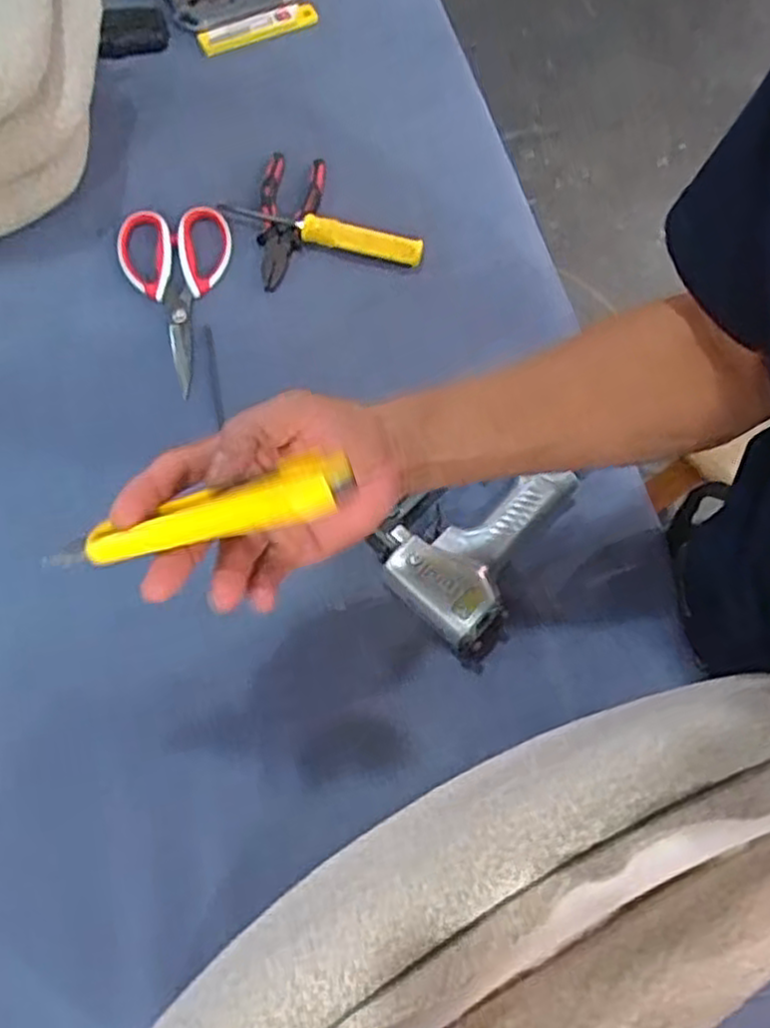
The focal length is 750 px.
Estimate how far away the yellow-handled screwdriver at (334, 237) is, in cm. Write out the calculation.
Opposite edges: (220, 208), (423, 255)
Physical span across the line of sight ≈ 19.1 cm
Span in the image = √((423 - 220)² + (255 - 208)²) = 208 px
Distance = focal length × physical span / span in the image = 750 × 19.1 / 208 = 68.9 cm
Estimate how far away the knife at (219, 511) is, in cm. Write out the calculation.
Opposite edges: (51, 564), (348, 466)
Physical span across the line of sight ≈ 13.5 cm
Span in the image = √((348 - 51)² + (564 - 466)²) = 313 px
Distance = focal length × physical span / span in the image = 750 × 13.5 / 313 = 32.3 cm
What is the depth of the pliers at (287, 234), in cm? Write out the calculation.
Opposite edges: (283, 154), (264, 290)
Physical span across the line of sight ≈ 12.6 cm
Span in the image = √((283 - 264)² + (290 - 154)²) = 137 px
Distance = focal length × physical span / span in the image = 750 × 12.6 / 137 = 69.0 cm
